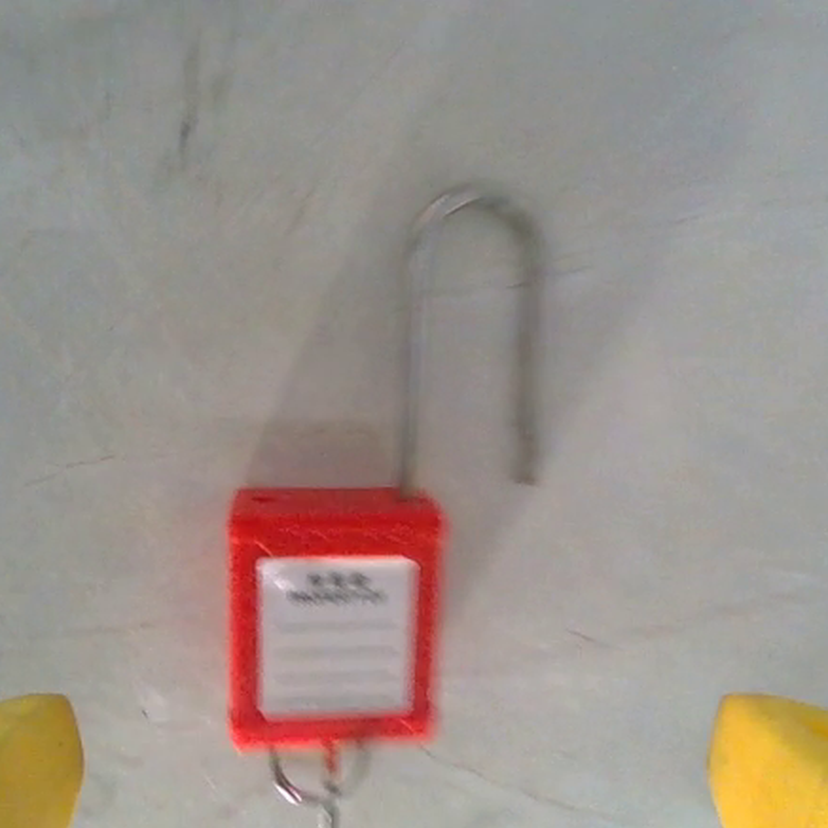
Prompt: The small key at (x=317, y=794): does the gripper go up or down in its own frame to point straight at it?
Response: Down.

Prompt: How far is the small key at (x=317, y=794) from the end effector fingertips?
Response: 8.3 centimeters.

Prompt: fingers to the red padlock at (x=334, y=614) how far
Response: 4.2 centimeters.

